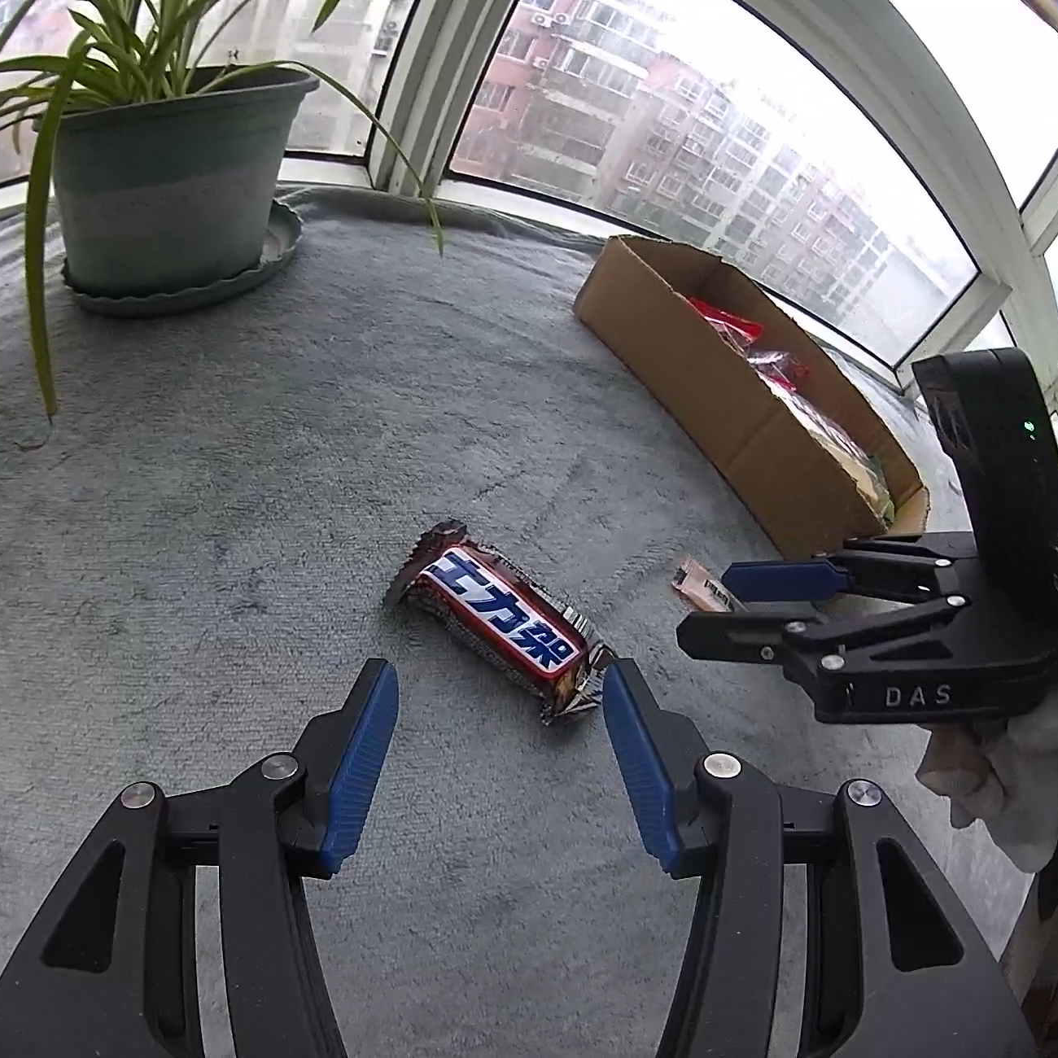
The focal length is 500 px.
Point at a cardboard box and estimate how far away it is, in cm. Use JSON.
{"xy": [788, 479], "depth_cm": 22.8}
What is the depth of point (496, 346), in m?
0.26
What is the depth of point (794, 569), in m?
0.19
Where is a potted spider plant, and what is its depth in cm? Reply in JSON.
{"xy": [142, 222], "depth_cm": 14.3}
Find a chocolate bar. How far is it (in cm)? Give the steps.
Location: (490, 604)
Endpoints: (483, 655), (537, 584)
Span in the image = sqrt((537 - 483)^2 + (655 - 584)^2) = 89 px
Physical span ≈ 2.8 cm
Depth = focal length * physical span / span in the image = 500 * 2.8 / 89 = 15.7 cm
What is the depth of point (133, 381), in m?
0.17
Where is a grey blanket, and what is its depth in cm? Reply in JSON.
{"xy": [142, 596], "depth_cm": 12.8}
